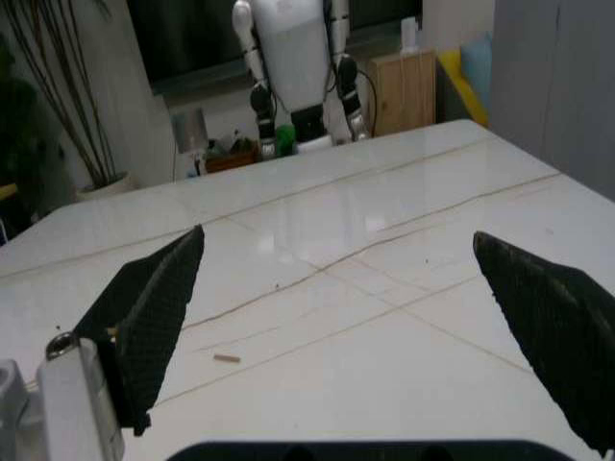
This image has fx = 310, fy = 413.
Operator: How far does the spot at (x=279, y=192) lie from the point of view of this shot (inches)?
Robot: 28.1 in, roughly.
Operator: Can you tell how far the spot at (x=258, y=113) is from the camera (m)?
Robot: 1.028 m or so.
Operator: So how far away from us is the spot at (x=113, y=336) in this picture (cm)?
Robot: About 6.9 cm.
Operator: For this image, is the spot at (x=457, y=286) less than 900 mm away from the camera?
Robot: Yes
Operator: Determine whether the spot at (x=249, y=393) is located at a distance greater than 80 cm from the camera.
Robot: No
